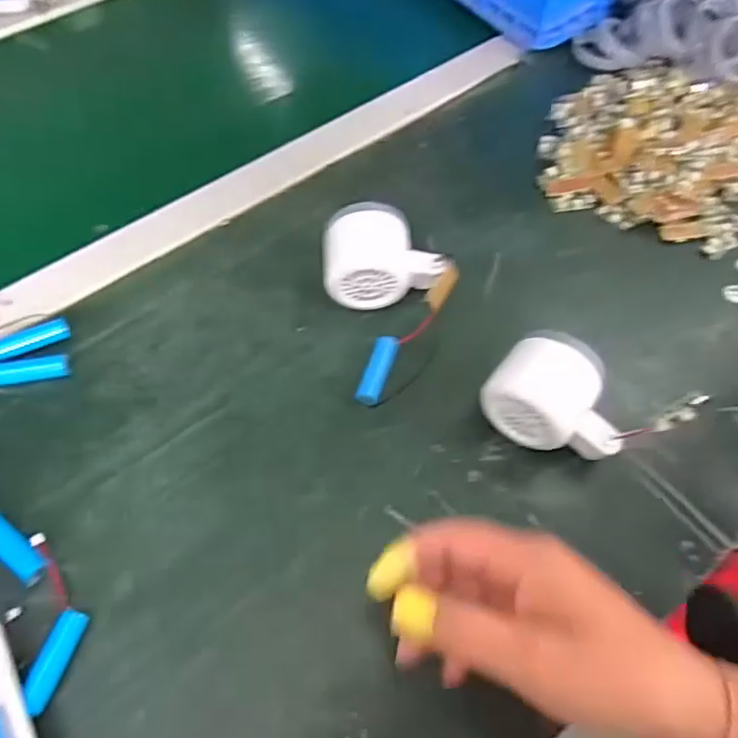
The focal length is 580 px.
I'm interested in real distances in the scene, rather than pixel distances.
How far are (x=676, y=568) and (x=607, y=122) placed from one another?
38.9 cm

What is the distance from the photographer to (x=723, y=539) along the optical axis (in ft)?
1.16

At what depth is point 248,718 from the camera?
296 millimetres

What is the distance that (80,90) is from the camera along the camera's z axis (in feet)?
2.38

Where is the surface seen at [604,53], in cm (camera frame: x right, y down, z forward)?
(22.1, -29.8, 57.4)

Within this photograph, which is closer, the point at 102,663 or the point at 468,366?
the point at 102,663

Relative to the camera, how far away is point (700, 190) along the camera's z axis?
49.1cm

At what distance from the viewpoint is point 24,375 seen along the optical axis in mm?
377

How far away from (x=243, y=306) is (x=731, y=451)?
0.34m

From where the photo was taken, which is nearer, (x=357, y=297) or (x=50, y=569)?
(x=50, y=569)

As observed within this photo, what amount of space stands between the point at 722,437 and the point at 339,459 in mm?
250

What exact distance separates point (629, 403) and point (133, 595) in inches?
13.32

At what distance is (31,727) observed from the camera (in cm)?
27.2

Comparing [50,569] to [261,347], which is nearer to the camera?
[50,569]

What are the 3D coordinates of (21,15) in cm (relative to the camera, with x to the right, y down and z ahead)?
(-35.3, -35.8, 58.5)

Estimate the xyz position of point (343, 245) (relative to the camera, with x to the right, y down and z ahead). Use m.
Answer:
(-0.019, -0.086, 0.410)

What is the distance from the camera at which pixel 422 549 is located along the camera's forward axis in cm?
26.6

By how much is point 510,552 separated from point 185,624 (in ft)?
0.61

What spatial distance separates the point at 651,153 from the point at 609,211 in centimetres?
6.6

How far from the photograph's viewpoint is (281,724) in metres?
0.30

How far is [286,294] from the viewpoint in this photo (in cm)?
42.6

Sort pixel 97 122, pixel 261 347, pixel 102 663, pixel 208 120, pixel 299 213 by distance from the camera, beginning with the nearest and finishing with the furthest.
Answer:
pixel 102 663, pixel 261 347, pixel 299 213, pixel 97 122, pixel 208 120

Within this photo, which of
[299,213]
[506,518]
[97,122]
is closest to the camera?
[506,518]
